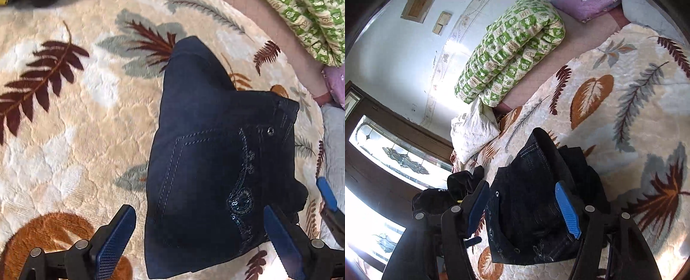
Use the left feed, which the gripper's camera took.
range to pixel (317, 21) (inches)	10.7
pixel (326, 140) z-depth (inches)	18.6
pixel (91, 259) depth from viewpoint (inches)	2.5
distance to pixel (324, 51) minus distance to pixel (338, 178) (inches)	-2.3
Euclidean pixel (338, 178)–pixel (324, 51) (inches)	15.4
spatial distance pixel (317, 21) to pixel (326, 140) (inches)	15.9
